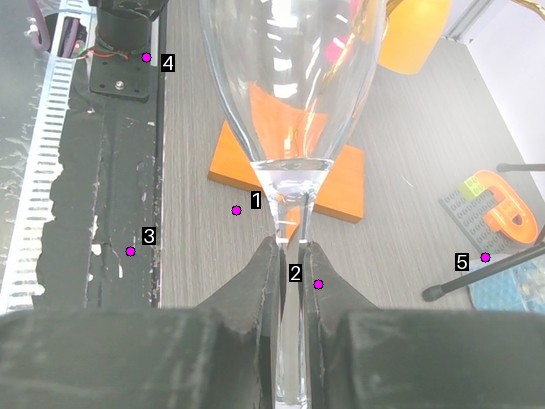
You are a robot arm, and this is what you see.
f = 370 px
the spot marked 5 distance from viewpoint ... 55.5 centimeters
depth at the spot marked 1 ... 46.2 centimeters
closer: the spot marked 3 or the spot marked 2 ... The spot marked 2
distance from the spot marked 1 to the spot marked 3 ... 12.9 centimeters
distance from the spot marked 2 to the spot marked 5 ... 56.6 centimeters
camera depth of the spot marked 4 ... 52.5 centimeters
